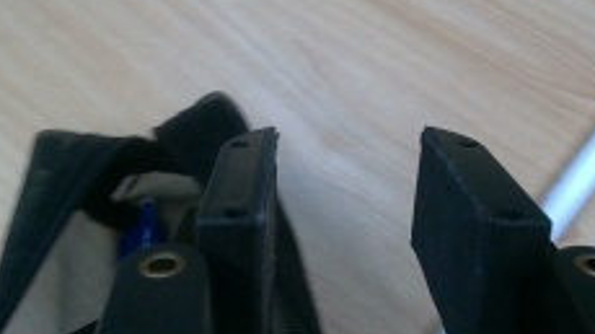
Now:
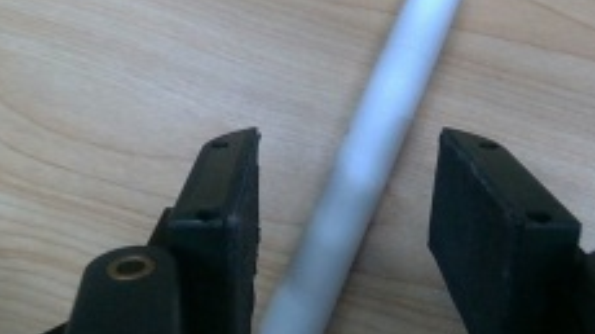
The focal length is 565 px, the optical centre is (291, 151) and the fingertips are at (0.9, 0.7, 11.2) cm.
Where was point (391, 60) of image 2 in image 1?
[592, 148]
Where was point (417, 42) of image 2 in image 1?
out of view
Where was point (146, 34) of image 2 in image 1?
[434, 87]
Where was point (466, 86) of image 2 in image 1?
out of view
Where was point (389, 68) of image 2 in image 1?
[590, 152]
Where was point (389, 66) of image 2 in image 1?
[590, 150]
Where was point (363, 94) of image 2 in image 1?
[570, 162]
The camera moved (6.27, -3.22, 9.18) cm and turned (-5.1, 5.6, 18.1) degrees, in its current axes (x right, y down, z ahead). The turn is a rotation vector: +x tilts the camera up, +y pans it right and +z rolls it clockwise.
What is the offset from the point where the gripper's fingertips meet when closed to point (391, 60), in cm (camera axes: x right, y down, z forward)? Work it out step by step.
In image 1: (592, 148)
Lens distortion: small
With the camera's turn undone = (592, 148) rotated by (5.1, -5.6, -18.1) degrees = (505, 18)
Parallax in x = 505 − 391 = 114 px
Pixels from centre = 505 − 291 = 214 px
Depth = (focal length × move right − pixels from centre × move ahead) ÷ parallax = (565 × 6.27 − 214 × 9.18) ÷ 114 = (3542.55 − 1964.52) ÷ 114 = 1578.03 ÷ 114 = 13.8 cm
Right of the camera = (x − centre x) × depth ÷ focal length = (391 − 291) × 13.8 ÷ 565 = 2.4 cm
Down from the camera = (y − centre y) × depth ÷ focal length = (60 − 151) × 13.8 ÷ 565 = -2.2 cm
From the fingertips = (right, down, depth) − fingertips = (2.4, -2.2, 13.8) − (0.9, 0.7, 11.2) = (1.5, -2.9, 2.6) cm
Is that point where the fingertips would close? no
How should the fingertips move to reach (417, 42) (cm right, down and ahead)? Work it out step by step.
In image 1: out of view, so can't triangulate
Depth ≈ 13.1 cm
Right of the camera = (x − centre x) × depth ÷ focal length = (417 − 291) × 13.1 ÷ 565 = 2.9 cm
Down from the camera = (y − centre y) × depth ÷ focal length = (42 − 151) × 13.1 ÷ 565 = -2.5 cm
From the fingertips = (right, down, depth) − fingertips = (2.9, -2.5, 13.1) − (0.9, 0.7, 11.2) = (2.0, -3.2, 1.9) cm
Is that point where the fingertips would close? no
